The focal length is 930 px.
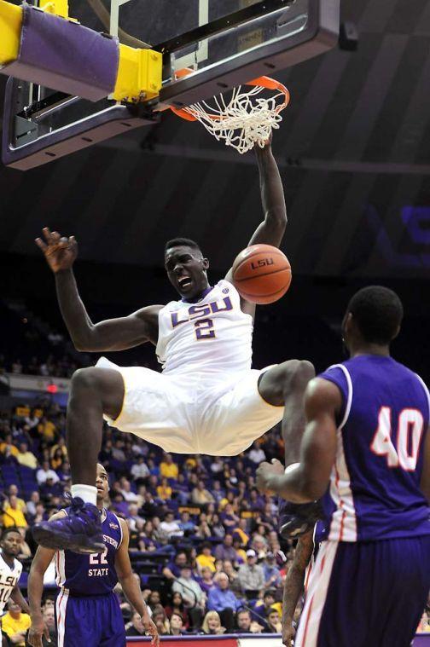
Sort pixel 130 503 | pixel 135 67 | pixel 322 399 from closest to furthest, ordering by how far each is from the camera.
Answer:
pixel 322 399
pixel 135 67
pixel 130 503

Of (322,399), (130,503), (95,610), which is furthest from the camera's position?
(130,503)

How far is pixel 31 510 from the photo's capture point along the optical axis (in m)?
14.4

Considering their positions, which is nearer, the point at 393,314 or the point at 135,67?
the point at 393,314

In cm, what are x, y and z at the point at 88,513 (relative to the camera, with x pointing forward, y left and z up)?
(448, 61, -92)

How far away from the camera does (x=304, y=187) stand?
21359 millimetres

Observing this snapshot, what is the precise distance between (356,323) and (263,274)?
1.55m

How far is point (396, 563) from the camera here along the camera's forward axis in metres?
3.57

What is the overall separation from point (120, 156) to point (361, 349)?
55.1 feet

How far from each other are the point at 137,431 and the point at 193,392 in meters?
0.37

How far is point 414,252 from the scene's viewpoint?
23.0m

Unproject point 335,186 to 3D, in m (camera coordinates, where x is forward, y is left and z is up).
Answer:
(21.41, -2.78, 3.16)

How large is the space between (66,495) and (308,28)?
265 cm

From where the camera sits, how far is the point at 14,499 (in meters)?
13.7

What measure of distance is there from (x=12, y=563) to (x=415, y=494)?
19.1ft

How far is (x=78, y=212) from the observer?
21.1 meters

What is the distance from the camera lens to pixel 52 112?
611cm

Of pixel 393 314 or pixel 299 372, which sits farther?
pixel 299 372

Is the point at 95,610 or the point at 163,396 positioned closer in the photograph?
the point at 163,396

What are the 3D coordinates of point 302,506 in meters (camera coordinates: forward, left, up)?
(4.24, -0.40, -0.83)

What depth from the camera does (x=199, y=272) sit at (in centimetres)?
557

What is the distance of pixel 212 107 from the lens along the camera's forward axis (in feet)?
20.7

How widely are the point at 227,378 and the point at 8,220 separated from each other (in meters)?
16.7
